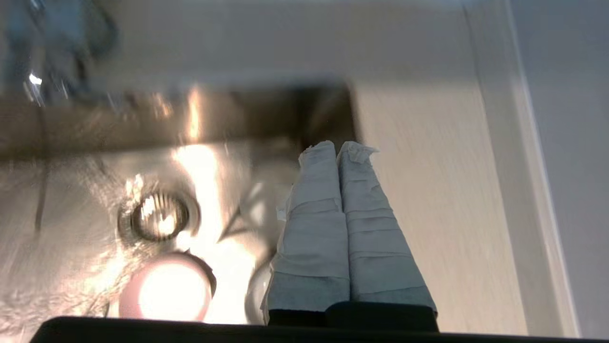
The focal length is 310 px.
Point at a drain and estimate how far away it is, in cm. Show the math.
Position in the image: (159, 216)
Opposite edges: (132, 228), (186, 204)
Apparent span = √((186 - 132)² + (228 - 204)²) = 59 px
True span ≈ 9.0 cm
Distance = focal length × true span / apparent span = 310 × 9.0 / 59 = 47.3 cm
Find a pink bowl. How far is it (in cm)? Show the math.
Position in the image: (164, 291)
Opposite edges: (127, 284), (215, 288)
Apparent span = √((215 - 127)² + (288 - 284)²) = 88 px
True span ≈ 13.4 cm
Distance = focal length × true span / apparent span = 310 × 13.4 / 88 = 47.2 cm
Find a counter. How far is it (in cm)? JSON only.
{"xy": [428, 215], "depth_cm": 35.0}
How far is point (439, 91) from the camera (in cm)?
37.3
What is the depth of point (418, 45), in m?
0.375
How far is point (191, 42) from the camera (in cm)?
31.3
